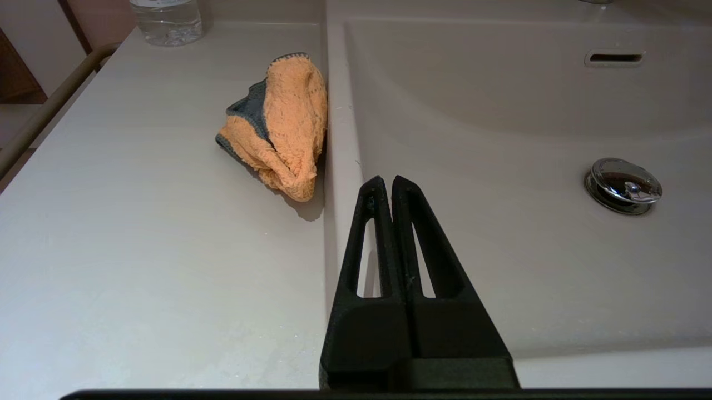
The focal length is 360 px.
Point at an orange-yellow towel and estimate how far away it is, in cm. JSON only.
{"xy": [281, 128], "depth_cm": 22.0}
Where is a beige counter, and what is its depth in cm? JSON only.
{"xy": [139, 250], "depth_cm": 22.6}
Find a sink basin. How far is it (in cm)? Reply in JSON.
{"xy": [501, 139], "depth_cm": 39.4}
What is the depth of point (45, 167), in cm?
27.1
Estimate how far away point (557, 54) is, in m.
0.37
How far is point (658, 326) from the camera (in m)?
0.24
